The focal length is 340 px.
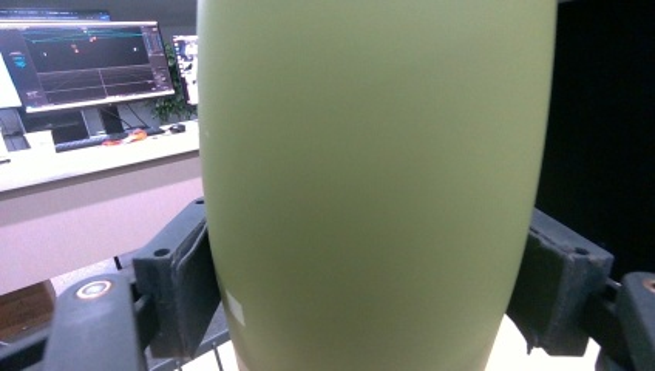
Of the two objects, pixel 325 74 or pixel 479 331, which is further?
pixel 479 331

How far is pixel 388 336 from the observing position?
0.058 metres

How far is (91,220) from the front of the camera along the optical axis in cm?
125.8

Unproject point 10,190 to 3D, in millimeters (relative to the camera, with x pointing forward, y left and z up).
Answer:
(1093, 1042, -17)

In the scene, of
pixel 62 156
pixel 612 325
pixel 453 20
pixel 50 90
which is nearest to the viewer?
pixel 453 20

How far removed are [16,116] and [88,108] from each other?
2.633 meters

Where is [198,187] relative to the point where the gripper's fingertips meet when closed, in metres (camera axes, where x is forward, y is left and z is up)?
(1.352, 0.573, -0.002)

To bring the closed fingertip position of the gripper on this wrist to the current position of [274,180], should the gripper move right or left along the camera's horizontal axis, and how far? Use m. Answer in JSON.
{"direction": "left", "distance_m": 0.018}

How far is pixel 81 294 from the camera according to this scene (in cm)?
6.1

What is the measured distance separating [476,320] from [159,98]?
1.873 meters

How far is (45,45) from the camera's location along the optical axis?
53.24 inches

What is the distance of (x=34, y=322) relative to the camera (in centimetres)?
149.8

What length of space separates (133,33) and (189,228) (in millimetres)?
1823

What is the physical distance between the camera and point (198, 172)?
1445mm

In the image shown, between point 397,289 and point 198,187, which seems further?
point 198,187

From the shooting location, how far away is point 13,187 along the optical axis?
3.552 ft

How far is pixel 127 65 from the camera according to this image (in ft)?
5.045

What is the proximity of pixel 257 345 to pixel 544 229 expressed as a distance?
0.069m

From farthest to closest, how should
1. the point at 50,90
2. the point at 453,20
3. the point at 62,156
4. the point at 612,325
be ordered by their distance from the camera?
the point at 50,90 > the point at 62,156 > the point at 612,325 > the point at 453,20

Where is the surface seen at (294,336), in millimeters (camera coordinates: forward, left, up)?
(61, 6, -28)

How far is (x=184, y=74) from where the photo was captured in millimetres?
1644

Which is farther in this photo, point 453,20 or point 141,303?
point 141,303

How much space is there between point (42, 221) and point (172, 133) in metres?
0.561

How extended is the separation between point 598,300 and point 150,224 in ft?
5.078

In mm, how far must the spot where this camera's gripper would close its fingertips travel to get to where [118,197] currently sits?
1428

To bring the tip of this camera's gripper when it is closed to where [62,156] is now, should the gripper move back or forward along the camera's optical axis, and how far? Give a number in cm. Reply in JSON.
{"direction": "forward", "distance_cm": 109.7}

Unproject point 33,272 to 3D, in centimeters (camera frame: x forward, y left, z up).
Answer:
(120.0, 106.1, -31.4)
